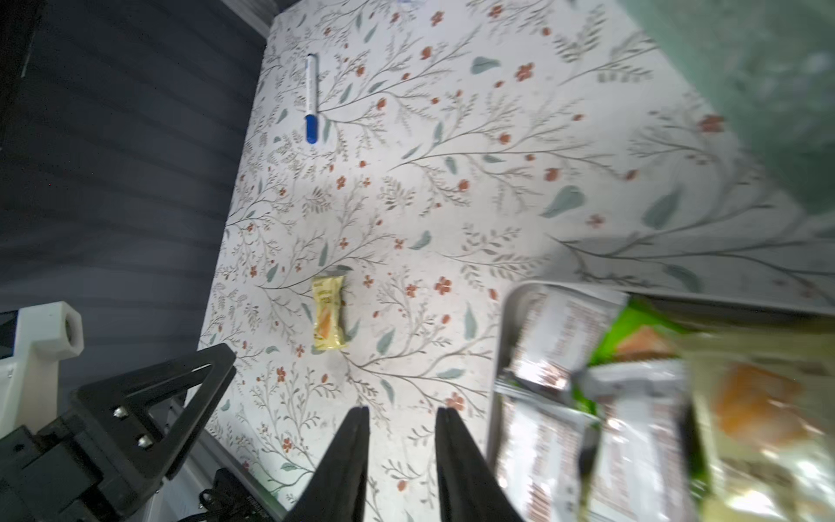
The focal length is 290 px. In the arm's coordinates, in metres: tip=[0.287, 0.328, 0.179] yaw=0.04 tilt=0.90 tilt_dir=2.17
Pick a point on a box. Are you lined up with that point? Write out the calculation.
Box: pixel (503, 418)
Going straight down, the gripper lands at: (507, 381)
Error right in the image ≈ -0.005 m
Error up in the image ≈ -0.022 m
Image right, in the arm's axes = (cos(yaw), sin(yaw)) = (cos(0.04), sin(0.04)) = (0.999, 0.040)
Image up, in the arm's axes = (-sin(yaw), cos(yaw)) = (-0.040, 0.999)
Move = error right × image right + error up × image up = -0.005 × (0.999, 0.040) + (-0.022) × (-0.040, 0.999) = (-0.004, -0.022) m
Target = tip + move = (0.287, 0.328) + (-0.004, -0.022) = (0.283, 0.306) m
Distance to move = √((-0.004)² + (-0.022)²) = 0.022 m
Lined up (within 0.02 m)? 0.022 ≥ 0.02, so no
